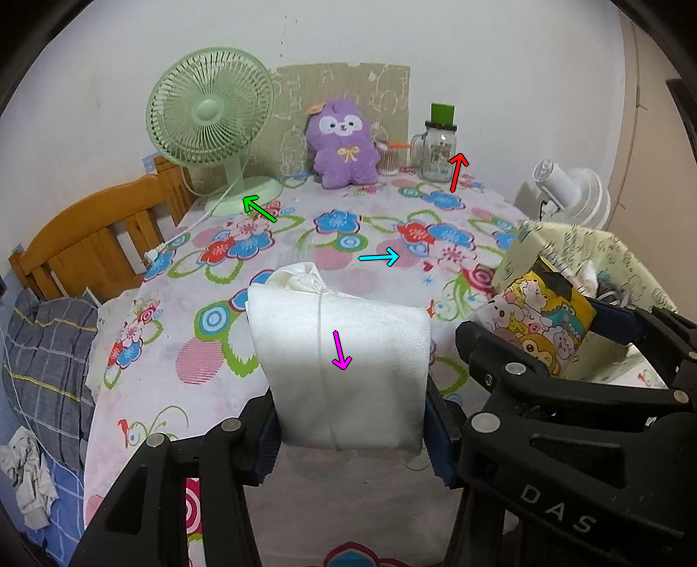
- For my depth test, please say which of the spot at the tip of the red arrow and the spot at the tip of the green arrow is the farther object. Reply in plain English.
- The spot at the tip of the red arrow sits farther back.
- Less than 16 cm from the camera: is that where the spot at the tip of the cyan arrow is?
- no
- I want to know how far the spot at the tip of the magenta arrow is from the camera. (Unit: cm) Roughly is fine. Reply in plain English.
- About 9 cm from the camera.
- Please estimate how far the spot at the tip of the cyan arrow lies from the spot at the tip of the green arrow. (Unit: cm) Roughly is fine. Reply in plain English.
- The distance is about 32 cm.
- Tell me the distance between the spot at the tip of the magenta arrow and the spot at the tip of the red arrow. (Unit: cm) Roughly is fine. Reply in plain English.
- It's about 78 cm.
